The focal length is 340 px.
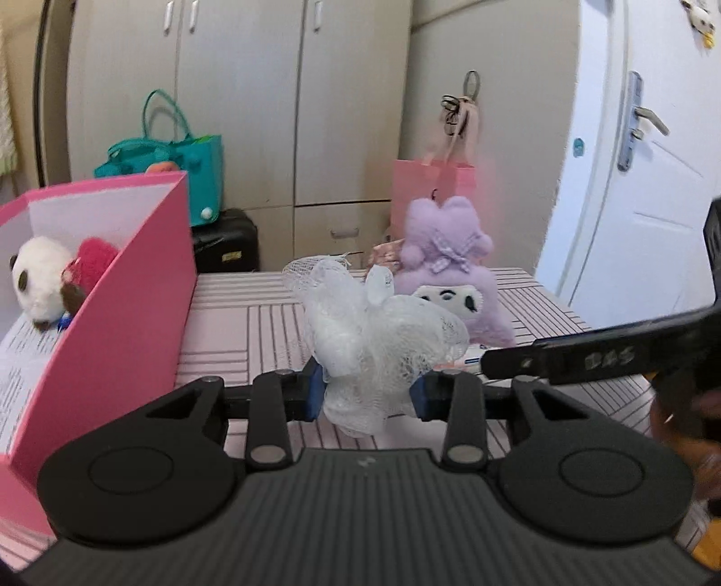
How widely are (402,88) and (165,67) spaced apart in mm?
733

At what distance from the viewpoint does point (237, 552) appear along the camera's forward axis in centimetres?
3.3

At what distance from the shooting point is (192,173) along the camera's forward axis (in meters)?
0.678

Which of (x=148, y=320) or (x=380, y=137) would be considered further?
(x=380, y=137)

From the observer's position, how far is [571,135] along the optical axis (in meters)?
0.473

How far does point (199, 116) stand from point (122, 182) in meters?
0.673

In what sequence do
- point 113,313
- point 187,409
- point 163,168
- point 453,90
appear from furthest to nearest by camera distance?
1. point 453,90
2. point 163,168
3. point 113,313
4. point 187,409

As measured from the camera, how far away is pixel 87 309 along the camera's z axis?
0.294 feet

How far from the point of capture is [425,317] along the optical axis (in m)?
0.140

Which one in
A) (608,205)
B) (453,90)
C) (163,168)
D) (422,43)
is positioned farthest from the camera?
(422,43)

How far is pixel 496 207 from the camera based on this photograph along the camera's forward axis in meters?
0.688

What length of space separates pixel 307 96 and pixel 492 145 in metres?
0.545

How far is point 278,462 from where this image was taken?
56 mm

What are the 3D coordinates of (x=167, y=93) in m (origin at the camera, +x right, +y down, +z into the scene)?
(-0.534, -0.502, 0.699)

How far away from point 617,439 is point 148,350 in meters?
0.200

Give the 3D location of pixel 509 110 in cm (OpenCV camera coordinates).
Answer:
(30.9, -35.6, 60.5)

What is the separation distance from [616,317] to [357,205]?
90.5 centimetres

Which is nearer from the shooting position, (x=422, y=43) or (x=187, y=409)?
(x=187, y=409)

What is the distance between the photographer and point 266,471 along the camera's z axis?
5.4 centimetres

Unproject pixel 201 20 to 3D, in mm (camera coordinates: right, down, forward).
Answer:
(-442, -698, 631)

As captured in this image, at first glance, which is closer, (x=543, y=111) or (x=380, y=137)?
(x=543, y=111)

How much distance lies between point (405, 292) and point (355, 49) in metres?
0.939

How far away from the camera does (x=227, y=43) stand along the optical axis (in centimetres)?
69.9
